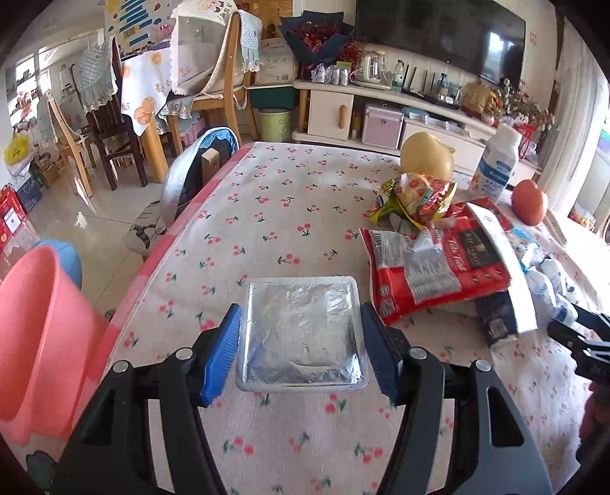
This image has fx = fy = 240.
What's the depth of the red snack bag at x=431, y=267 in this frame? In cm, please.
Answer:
I'd say 15.3 cm.
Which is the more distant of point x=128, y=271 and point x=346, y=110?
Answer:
Point x=346, y=110 is further away.
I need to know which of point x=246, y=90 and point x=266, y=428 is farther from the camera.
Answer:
Point x=246, y=90, it's more distant.
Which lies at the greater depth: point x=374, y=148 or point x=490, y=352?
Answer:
Point x=374, y=148.
